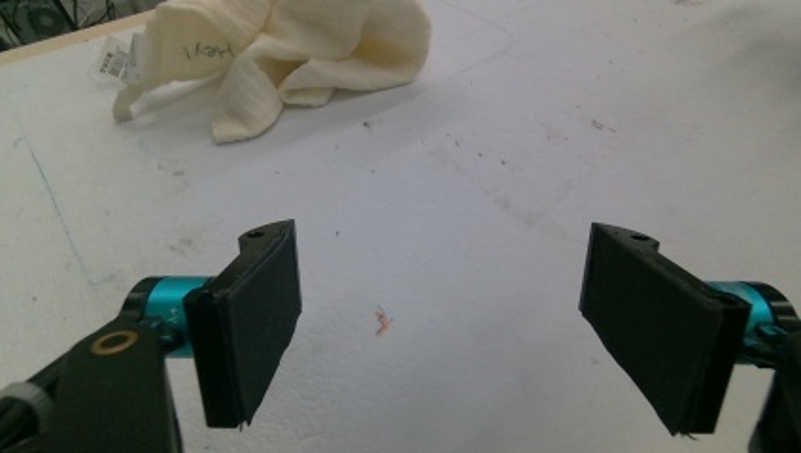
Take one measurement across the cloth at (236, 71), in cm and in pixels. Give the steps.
True size ~ 17.9 cm
Endpoints: (135, 71), (418, 71)
Size in pixels = 418 - 135 = 283 px
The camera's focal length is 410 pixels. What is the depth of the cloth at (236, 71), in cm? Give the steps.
Depth = focal length * true size / size in pixels = 410 * 17.9 / 283 = 25.9 cm
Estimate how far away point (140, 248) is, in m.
0.202
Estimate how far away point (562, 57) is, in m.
0.315
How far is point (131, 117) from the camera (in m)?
0.269
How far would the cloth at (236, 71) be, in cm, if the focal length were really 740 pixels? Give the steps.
Depth = focal length * true size / size in pixels = 740 * 17.9 / 283 = 46.8 cm
